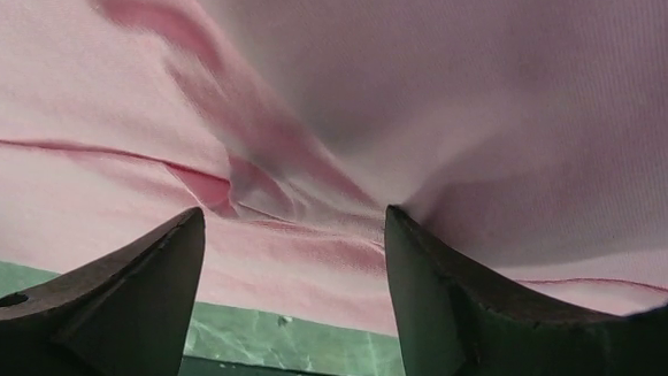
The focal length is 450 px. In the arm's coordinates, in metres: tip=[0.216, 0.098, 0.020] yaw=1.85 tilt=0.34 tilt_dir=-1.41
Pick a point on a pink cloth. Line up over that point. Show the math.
Pink cloth: pixel (289, 61)
Spot straight below the gripper: (298, 206)
Gap right in the image: about -0.002 m
Gap up in the image: about 0.055 m
Image right, in the arm's axes = (cos(yaw), sin(yaw)) = (cos(1.85), sin(1.85)) = (-0.276, 0.961)
Image up, in the arm's axes = (-sin(yaw), cos(yaw)) = (-0.961, -0.276)
Move = gap right * image right + gap up * image up = -0.002 * (-0.276, 0.961) + 0.055 * (-0.961, -0.276) = (-0.052, -0.017) m
Target = tip + move = (0.216, 0.098) + (-0.052, -0.017) = (0.164, 0.081) m
Length of the move = sqrt((-0.052)^2 + (-0.017)^2) = 0.055 m
Lined up already (within 0.02 m)? 0.055 >= 0.02, so no
